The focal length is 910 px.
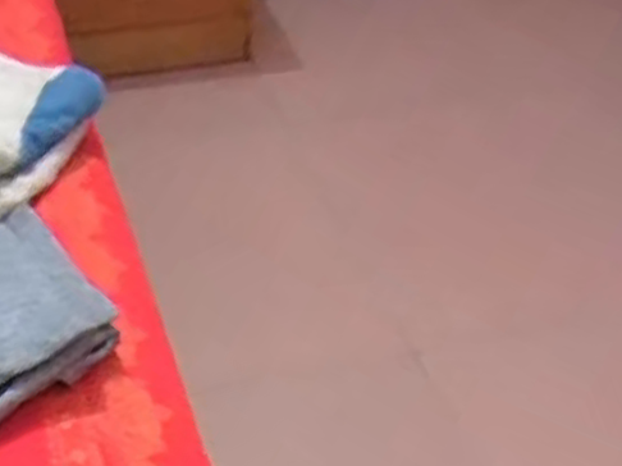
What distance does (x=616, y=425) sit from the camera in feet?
5.429

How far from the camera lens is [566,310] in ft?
5.092

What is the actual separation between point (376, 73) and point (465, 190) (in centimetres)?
31.3

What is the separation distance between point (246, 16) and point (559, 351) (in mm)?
849

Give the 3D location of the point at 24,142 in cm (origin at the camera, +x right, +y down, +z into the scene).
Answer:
(-25.5, -8.1, 79.4)

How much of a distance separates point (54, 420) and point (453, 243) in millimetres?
1219

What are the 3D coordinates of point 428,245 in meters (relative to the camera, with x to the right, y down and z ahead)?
(0.215, 0.024, 1.759)

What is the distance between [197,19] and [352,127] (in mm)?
370

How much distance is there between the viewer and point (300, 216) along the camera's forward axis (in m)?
1.904

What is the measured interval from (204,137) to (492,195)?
568 mm

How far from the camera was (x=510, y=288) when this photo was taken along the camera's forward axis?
1663 mm

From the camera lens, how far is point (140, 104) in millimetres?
1798

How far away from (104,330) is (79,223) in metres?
0.166

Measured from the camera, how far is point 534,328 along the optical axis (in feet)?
5.130

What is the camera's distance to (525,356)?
1570 mm

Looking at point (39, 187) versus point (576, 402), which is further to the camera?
point (576, 402)

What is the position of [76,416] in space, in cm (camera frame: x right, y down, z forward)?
(-15.6, 12.3, 59.3)

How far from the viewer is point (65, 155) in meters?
0.839

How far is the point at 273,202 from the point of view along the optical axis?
1.899 m
